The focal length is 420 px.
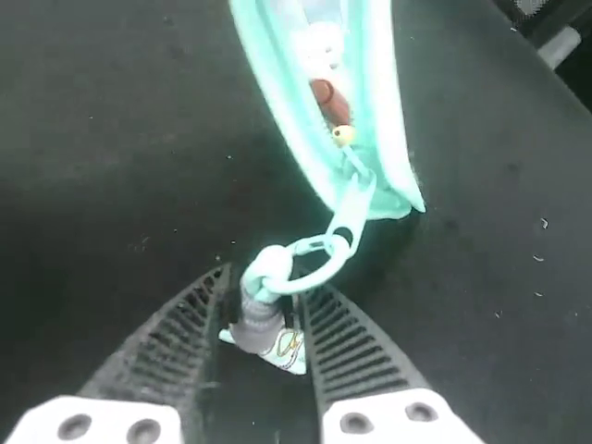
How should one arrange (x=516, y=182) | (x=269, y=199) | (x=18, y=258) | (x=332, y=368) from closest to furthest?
(x=332, y=368) < (x=18, y=258) < (x=269, y=199) < (x=516, y=182)

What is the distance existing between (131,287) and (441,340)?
17.6 cm

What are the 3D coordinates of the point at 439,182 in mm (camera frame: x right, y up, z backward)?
(107, 24, -300)

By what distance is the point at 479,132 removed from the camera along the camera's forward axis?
1.102ft

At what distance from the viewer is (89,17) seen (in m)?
0.268

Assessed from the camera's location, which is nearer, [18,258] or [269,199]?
[18,258]

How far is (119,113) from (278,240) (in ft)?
0.388

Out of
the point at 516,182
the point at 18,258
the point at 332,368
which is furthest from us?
the point at 516,182

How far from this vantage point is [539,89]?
1.270ft

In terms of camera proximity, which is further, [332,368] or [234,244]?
[234,244]

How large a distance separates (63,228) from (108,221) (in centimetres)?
2.1

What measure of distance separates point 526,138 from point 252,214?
251 mm

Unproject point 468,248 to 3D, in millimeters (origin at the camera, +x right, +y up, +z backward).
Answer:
(120, -21, -283)

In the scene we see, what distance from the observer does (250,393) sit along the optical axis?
0.670 ft

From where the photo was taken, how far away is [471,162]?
0.319 meters

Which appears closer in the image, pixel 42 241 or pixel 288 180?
pixel 42 241

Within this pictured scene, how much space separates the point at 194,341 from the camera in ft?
0.317

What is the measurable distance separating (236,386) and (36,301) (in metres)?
0.100

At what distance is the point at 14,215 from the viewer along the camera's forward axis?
0.204m

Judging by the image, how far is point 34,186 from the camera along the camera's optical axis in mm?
213

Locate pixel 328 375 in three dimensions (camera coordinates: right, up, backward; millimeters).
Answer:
(8, -34, -89)

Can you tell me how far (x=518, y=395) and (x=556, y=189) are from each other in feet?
0.563

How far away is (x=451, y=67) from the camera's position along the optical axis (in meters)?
0.362
